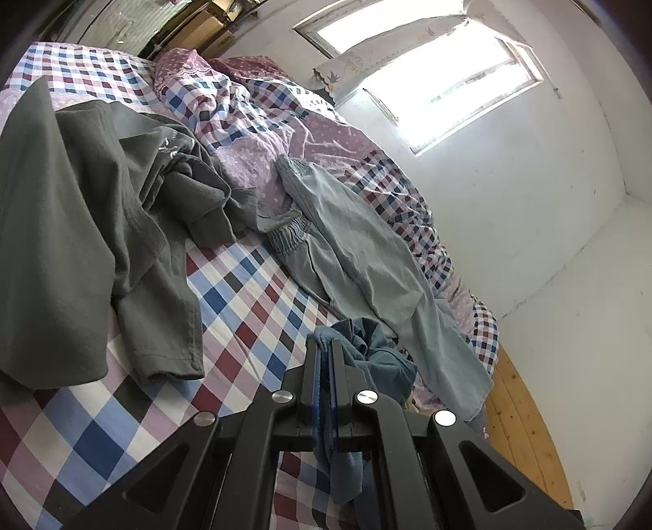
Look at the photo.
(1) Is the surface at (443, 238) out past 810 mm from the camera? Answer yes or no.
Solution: yes
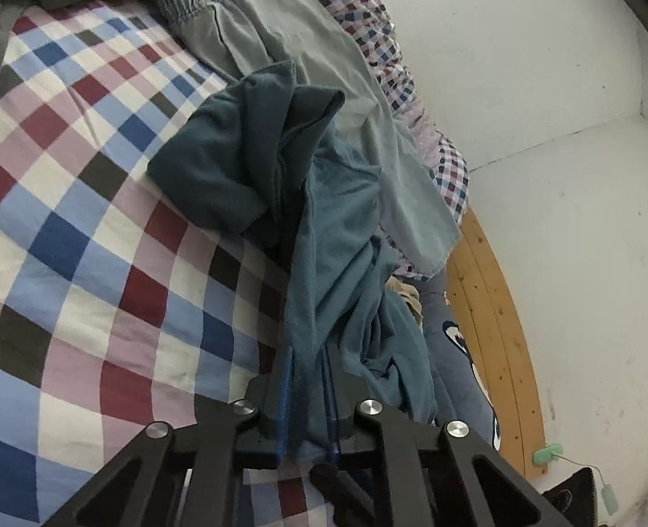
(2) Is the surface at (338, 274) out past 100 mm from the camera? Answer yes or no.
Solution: yes
